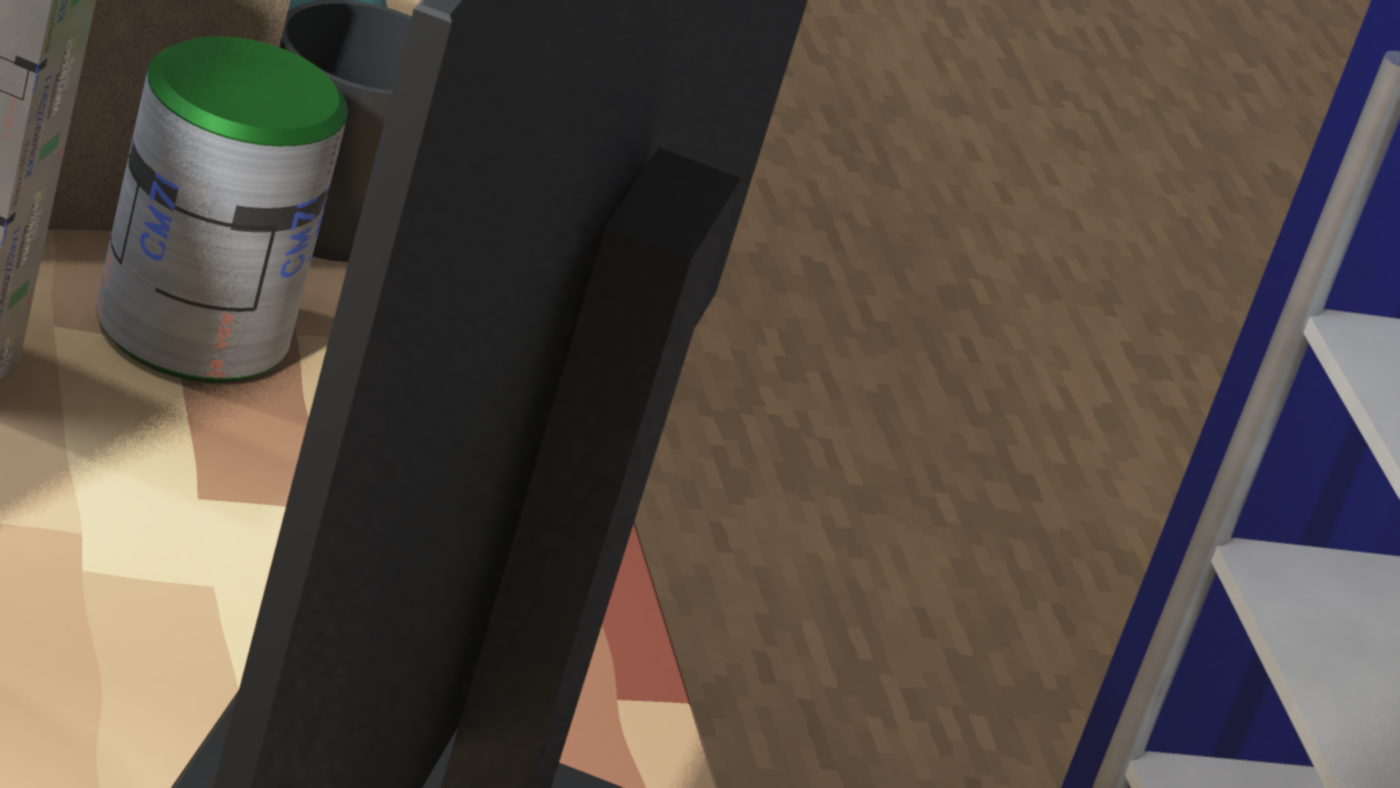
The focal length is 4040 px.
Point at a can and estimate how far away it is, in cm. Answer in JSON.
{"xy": [220, 208], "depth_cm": 145.3}
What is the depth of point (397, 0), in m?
1.802
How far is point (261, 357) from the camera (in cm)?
150.0
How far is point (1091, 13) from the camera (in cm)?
434.7
